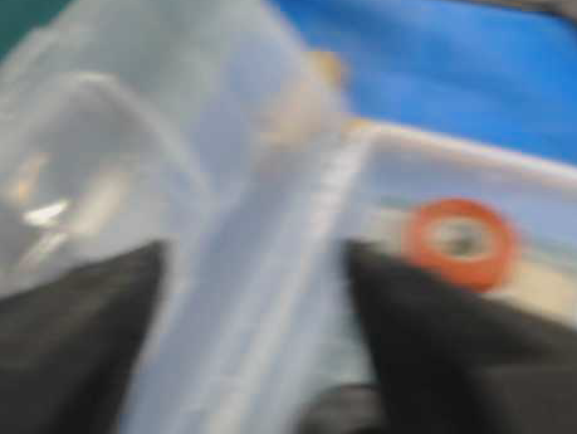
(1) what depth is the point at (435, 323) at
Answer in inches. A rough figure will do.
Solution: About 4 in from the camera.
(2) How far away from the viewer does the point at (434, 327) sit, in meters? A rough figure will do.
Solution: It's roughly 0.11 m from the lens.
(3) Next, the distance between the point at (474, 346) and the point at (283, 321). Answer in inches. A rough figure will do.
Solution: I'd say 14 in.
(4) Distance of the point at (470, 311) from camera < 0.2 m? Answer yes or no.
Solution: yes
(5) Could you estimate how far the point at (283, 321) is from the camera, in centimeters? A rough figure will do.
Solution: 47 cm from the camera.
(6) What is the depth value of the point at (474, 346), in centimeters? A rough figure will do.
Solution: That's 10 cm.
